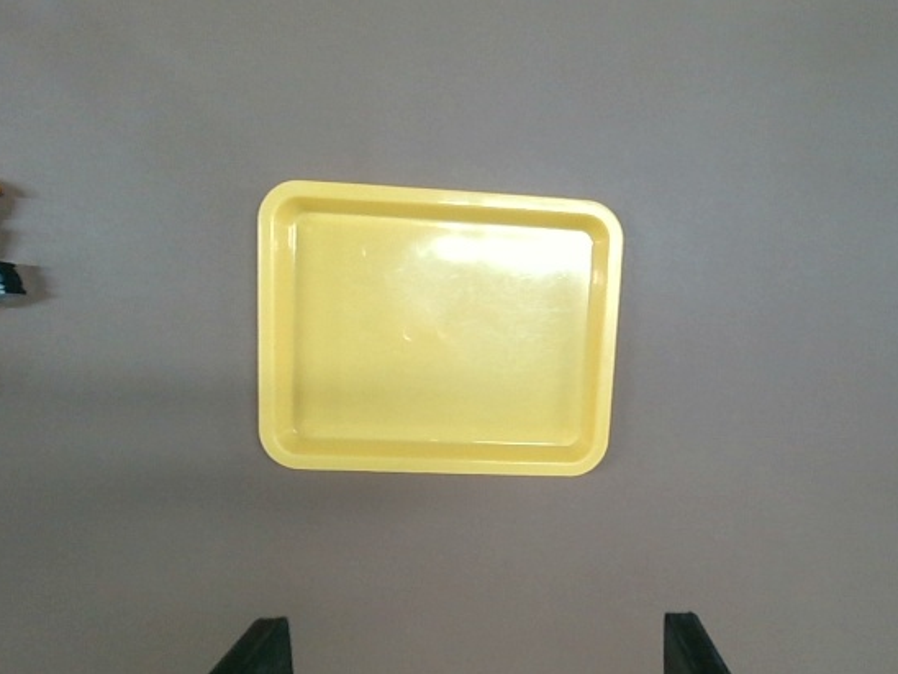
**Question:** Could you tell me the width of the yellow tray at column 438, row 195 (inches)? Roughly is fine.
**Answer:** 13 in

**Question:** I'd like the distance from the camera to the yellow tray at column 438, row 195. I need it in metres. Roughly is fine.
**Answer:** 0.59 m

